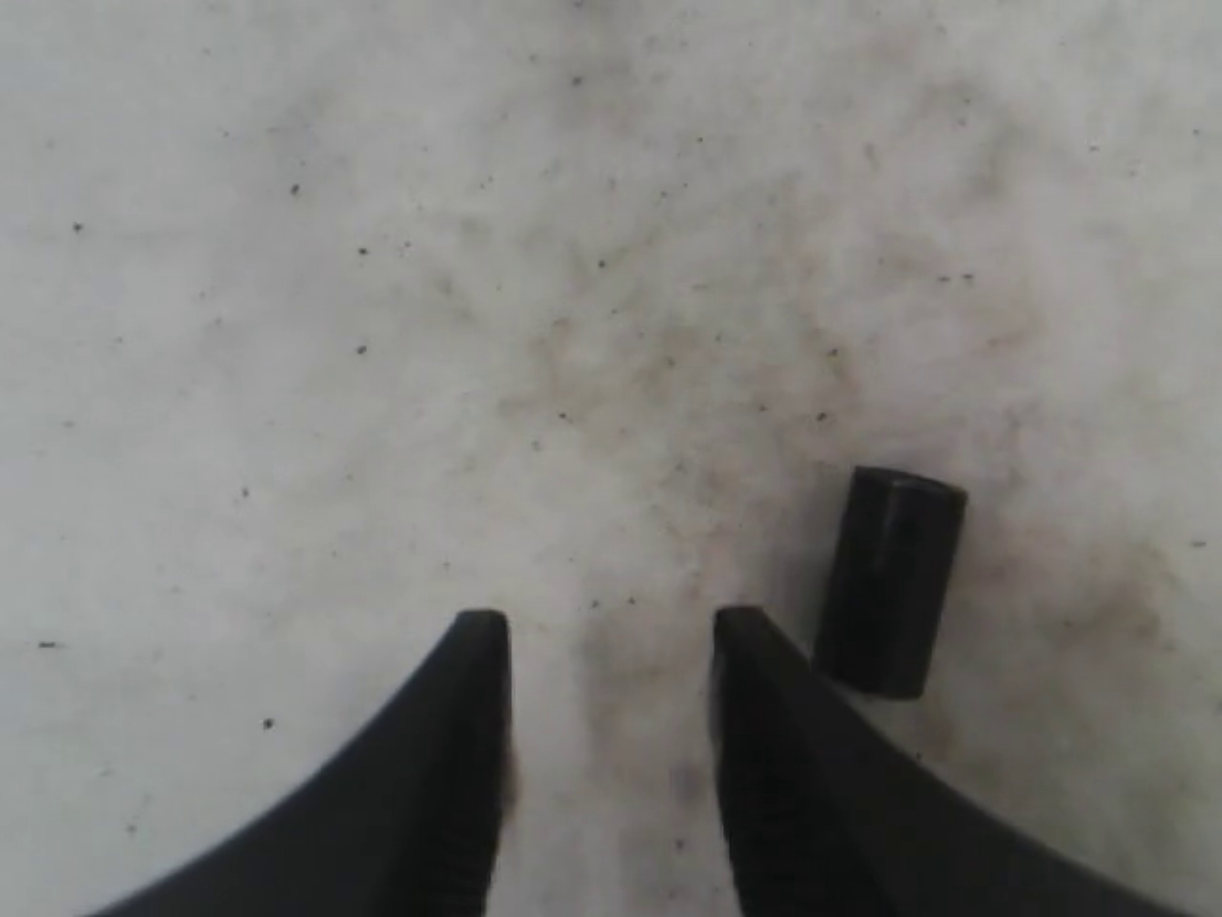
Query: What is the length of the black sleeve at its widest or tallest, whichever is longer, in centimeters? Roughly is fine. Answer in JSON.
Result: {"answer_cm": 3}
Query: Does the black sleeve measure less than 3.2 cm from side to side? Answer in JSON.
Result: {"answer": true}
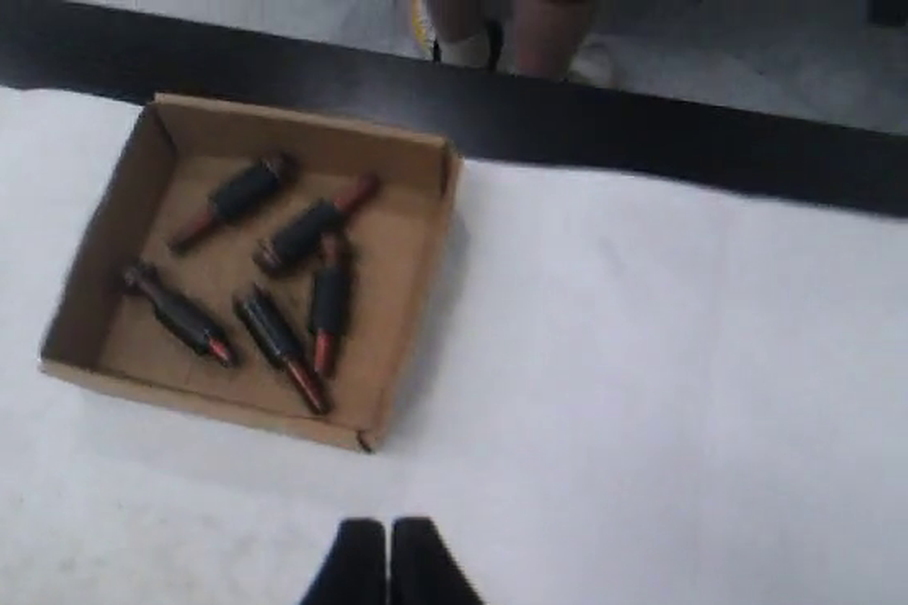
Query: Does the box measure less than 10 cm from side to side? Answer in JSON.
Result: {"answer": false}
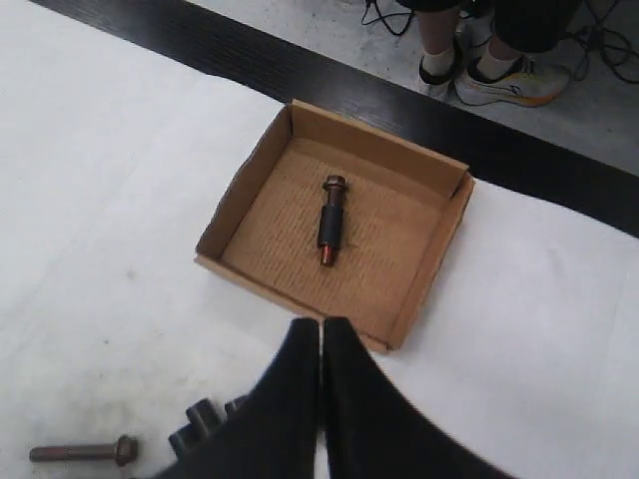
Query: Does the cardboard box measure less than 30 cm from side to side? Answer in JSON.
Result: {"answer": true}
